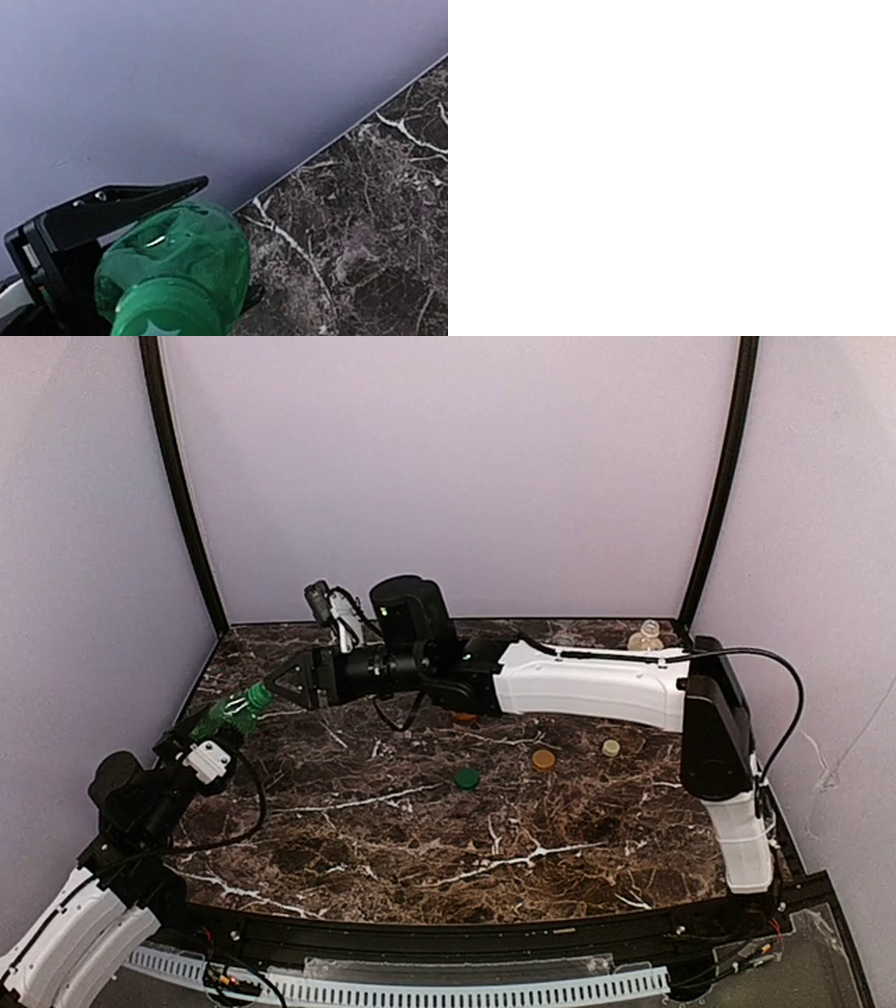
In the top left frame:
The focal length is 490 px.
Question: Looking at this photo, what's the depth of the spot at pixel x=333, y=325? Use a full sentence.
Answer: The spot at pixel x=333, y=325 lies at roughly 377 mm from the camera.

Question: Taking the spot at pixel x=178, y=279 as the closer one, how much farther is the spot at pixel x=16, y=10? Use a full sentence.
Answer: Seen from the camera, the spot at pixel x=16, y=10 lies further off than the spot at pixel x=178, y=279 by about 272 mm.

Question: Which would the camera see as farther away: the spot at pixel x=300, y=329 or the spot at pixel x=163, y=228? Use a full sentence.
Answer: Between the spot at pixel x=300, y=329 and the spot at pixel x=163, y=228, the object deeper in the scene is the spot at pixel x=300, y=329.

Question: i need the depth for the spot at pixel x=330, y=13
Use a full sentence.
Answer: The spot at pixel x=330, y=13 sits 487 mm from the camera.

Question: Estimate the camera's range to the spot at pixel x=63, y=234. Use a full sentence.
Answer: The camera is separated from the spot at pixel x=63, y=234 by 217 mm.

Question: I want to know how far the spot at pixel x=16, y=10 is from the spot at pixel x=333, y=325. Use a full sentence.
Answer: The spot at pixel x=16, y=10 and the spot at pixel x=333, y=325 are 392 mm apart.

